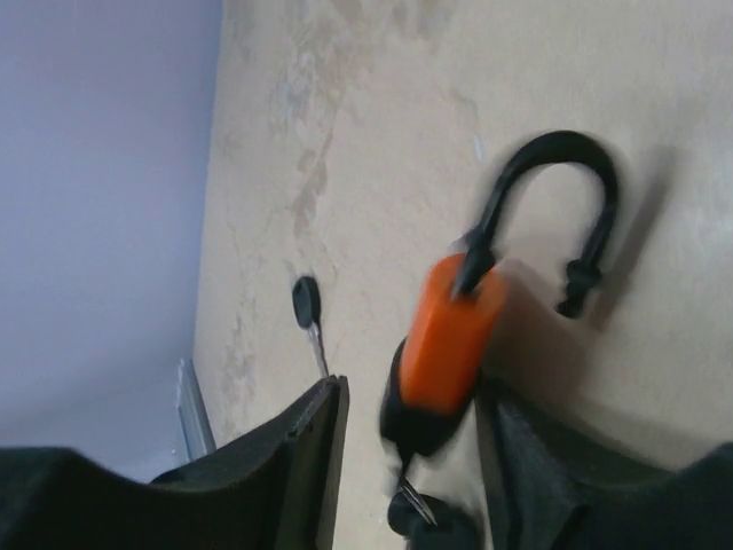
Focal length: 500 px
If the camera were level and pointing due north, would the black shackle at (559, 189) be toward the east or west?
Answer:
east
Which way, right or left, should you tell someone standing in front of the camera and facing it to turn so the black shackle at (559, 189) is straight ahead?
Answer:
left
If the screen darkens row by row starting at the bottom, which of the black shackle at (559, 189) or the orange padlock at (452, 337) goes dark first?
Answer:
the orange padlock
